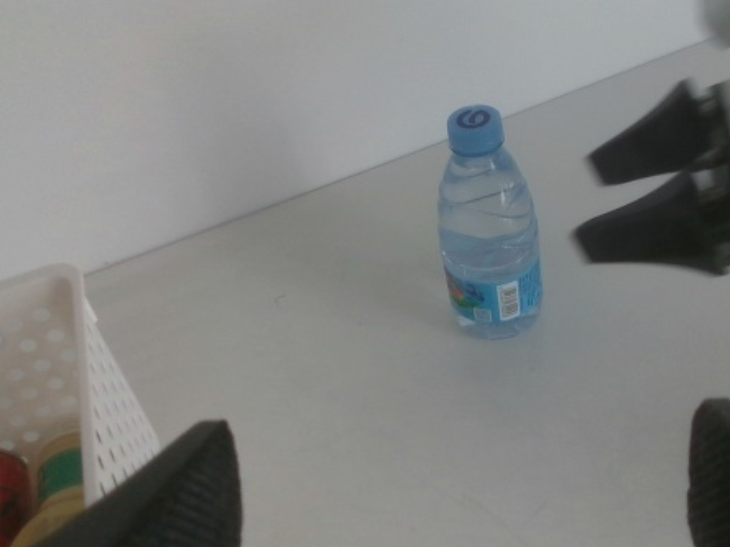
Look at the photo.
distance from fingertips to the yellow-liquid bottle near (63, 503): 0.341 metres
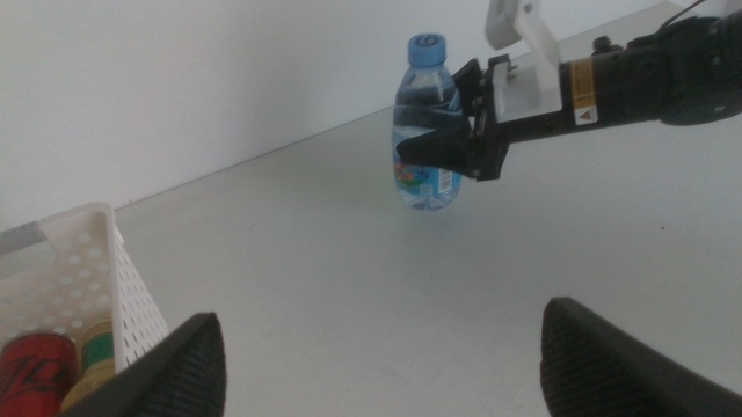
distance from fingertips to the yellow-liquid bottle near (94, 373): 0.342 metres
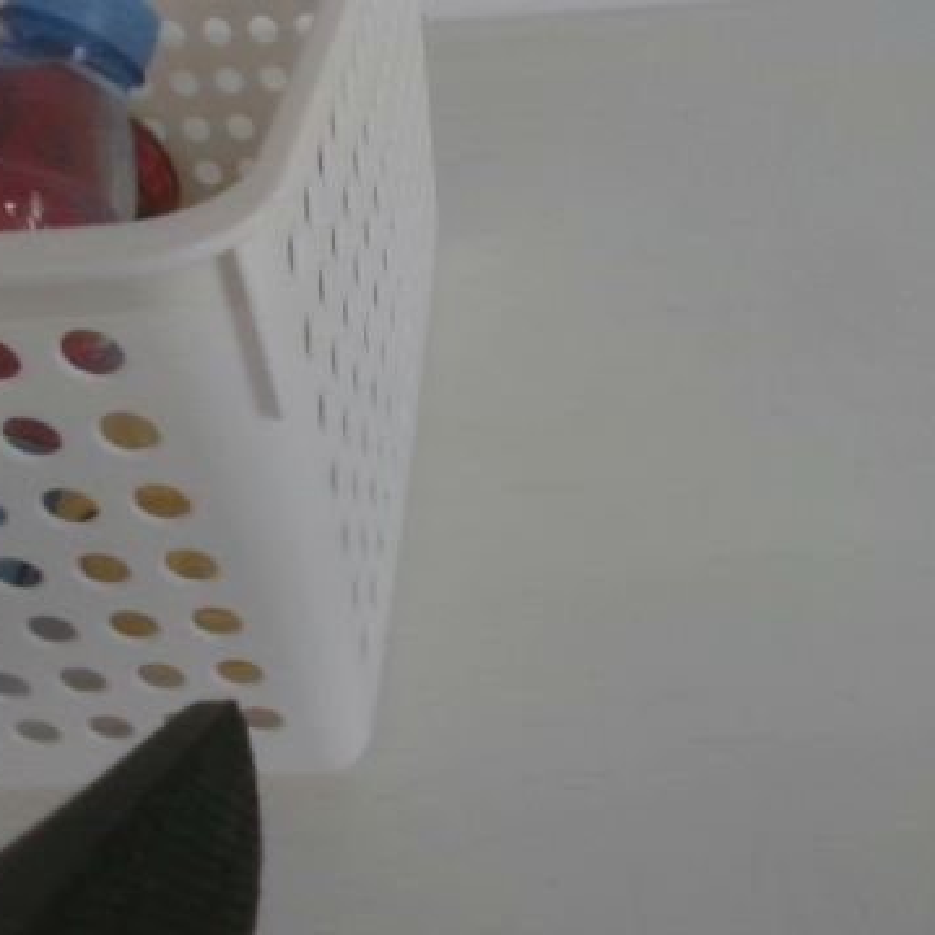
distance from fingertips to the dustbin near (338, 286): 0.141 metres
